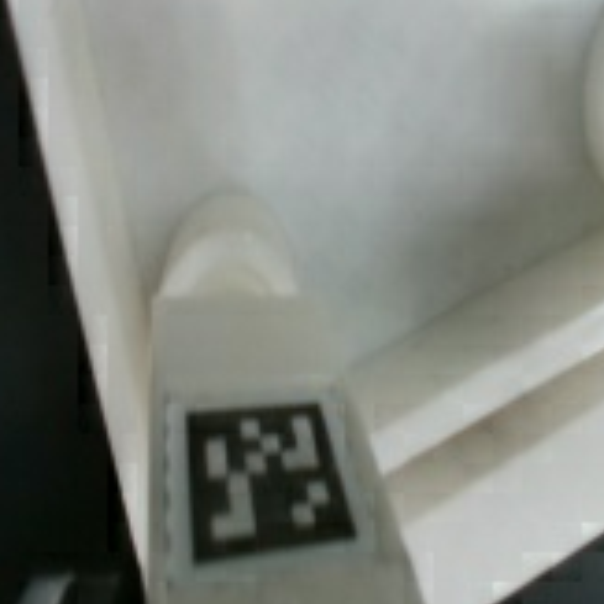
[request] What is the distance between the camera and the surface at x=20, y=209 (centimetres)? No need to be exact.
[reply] I'd estimate 14 cm.
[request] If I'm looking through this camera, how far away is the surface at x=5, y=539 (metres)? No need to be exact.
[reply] 0.15 m from the camera.
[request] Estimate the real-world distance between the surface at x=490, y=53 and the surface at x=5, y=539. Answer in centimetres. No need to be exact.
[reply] Looks like 14 cm.
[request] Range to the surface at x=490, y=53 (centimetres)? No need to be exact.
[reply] Around 15 cm.
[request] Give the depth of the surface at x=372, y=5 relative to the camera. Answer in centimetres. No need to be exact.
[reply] Roughly 14 cm from the viewpoint.
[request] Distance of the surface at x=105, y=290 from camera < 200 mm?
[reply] yes
